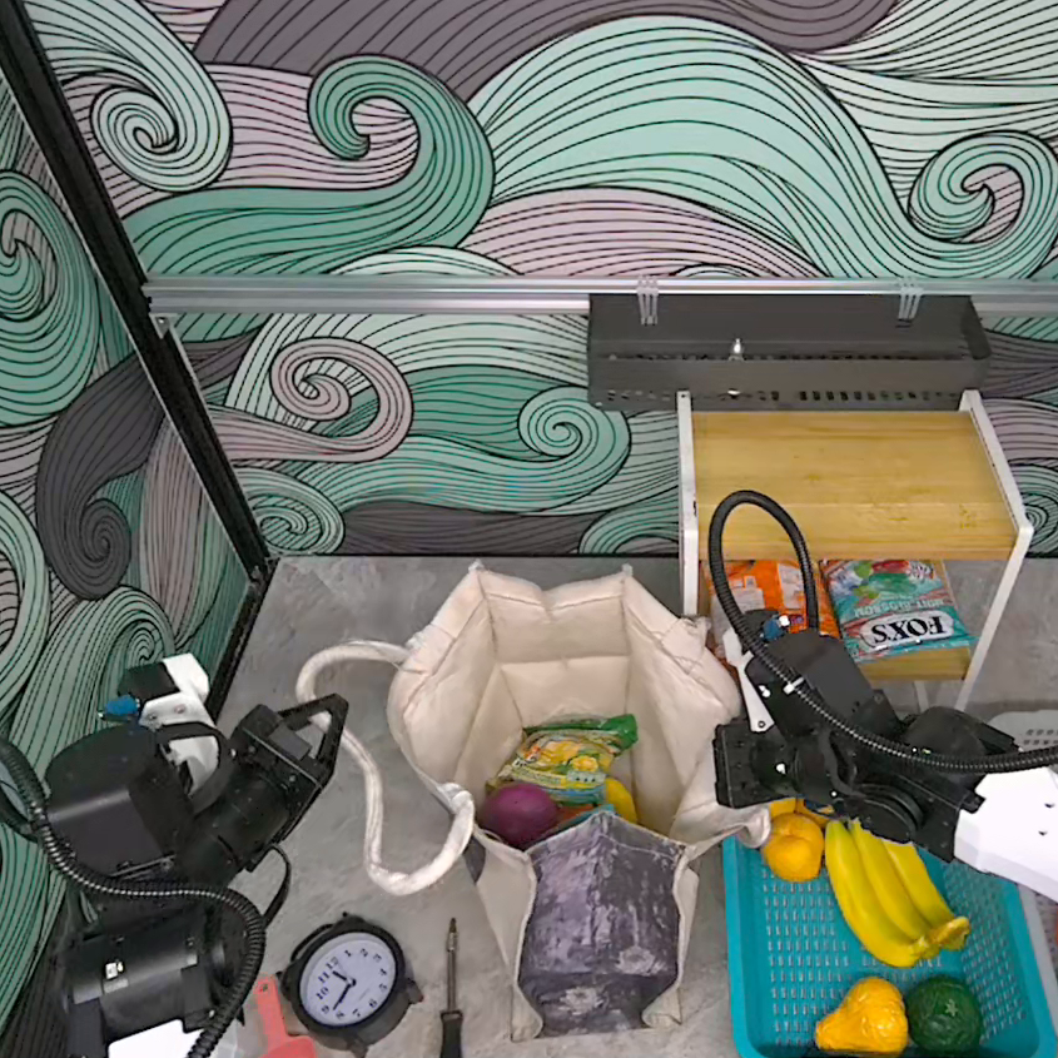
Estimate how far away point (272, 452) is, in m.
1.152
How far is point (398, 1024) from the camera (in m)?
0.847
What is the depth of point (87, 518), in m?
0.914
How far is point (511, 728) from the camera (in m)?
1.002
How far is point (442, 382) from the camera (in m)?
1.077
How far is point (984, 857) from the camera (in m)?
0.526
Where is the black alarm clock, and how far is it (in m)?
(344, 980), 0.846 m
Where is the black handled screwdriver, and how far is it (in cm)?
(452, 1029), 83.7 cm
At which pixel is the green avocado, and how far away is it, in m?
(943, 1017), 0.798 m
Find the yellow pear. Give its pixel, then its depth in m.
(872, 1018), 0.793 m
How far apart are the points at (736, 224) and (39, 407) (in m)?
0.694
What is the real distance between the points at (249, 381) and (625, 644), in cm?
58.1
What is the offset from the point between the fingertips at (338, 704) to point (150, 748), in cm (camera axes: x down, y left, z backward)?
1.0, 3.9, 19.2
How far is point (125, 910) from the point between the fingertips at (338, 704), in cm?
22.2
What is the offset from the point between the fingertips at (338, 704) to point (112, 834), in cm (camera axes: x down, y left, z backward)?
5.2, 4.6, 21.5
